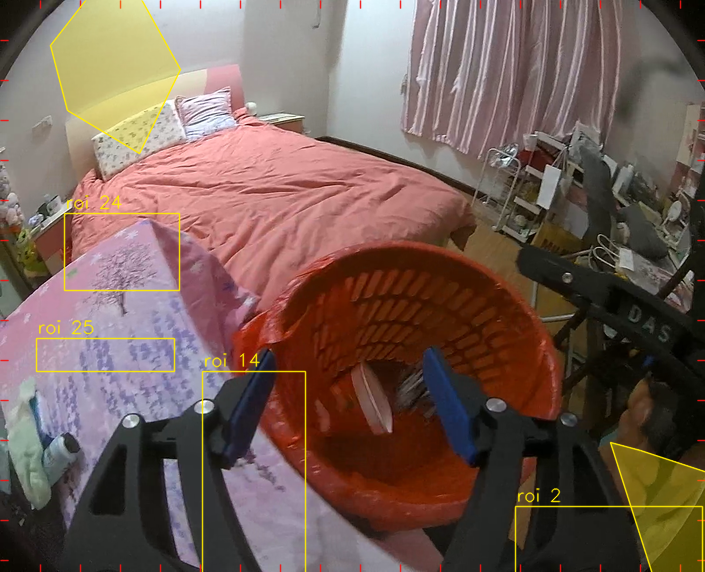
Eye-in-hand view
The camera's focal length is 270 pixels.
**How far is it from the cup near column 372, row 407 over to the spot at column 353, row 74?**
280 centimetres

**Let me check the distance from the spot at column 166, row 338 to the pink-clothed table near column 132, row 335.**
4 centimetres

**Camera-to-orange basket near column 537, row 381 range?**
20 centimetres

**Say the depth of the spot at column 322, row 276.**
26 centimetres

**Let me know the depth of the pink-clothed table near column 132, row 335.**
17 centimetres

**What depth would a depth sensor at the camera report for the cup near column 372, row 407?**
35 centimetres

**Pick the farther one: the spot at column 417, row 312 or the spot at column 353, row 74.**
the spot at column 353, row 74

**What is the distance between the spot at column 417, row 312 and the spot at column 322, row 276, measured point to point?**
14 centimetres

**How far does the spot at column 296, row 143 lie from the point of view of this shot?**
127 centimetres

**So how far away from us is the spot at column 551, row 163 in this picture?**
116 centimetres

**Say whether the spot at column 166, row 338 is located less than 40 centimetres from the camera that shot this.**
yes

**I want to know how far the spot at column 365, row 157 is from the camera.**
116 centimetres

